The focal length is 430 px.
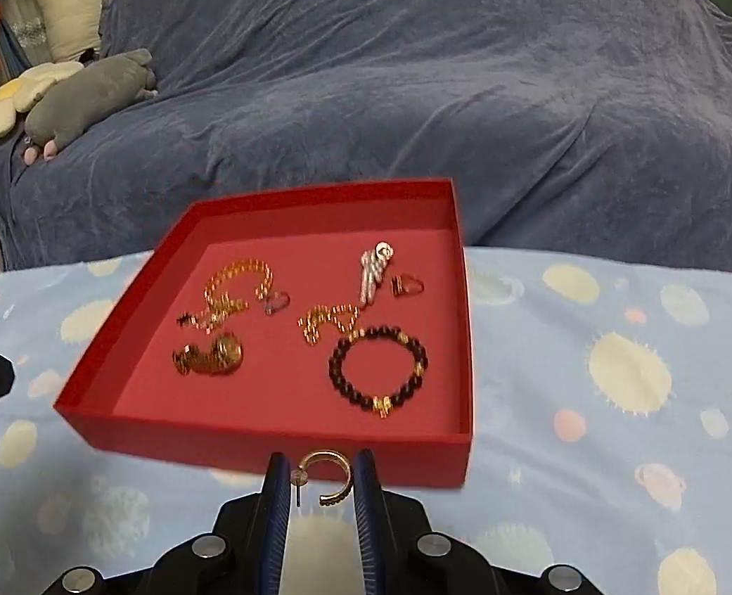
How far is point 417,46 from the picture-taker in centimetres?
91.8

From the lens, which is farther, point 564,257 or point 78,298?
point 78,298

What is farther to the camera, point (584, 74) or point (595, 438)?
point (584, 74)

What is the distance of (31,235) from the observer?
91.6 centimetres

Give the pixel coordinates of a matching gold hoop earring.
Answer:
(330, 468)

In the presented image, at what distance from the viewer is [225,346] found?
0.903 feet

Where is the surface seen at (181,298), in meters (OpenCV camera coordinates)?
(-0.158, -0.002, 0.349)

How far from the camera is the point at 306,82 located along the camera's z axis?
87.1cm

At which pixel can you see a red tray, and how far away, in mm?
(248, 444), 191 mm

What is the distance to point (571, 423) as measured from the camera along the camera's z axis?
0.721 ft

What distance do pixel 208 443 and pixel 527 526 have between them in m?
0.166

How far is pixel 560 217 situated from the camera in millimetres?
703

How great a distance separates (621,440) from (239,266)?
12.57 inches

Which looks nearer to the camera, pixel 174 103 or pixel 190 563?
pixel 190 563

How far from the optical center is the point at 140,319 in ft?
0.993

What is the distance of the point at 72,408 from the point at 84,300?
210 mm

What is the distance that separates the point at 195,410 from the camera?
25.6cm

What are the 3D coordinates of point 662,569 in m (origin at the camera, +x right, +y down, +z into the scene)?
(0.153, 0.124, 0.144)

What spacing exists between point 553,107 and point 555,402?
63.9cm

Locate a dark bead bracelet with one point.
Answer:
[377, 368]
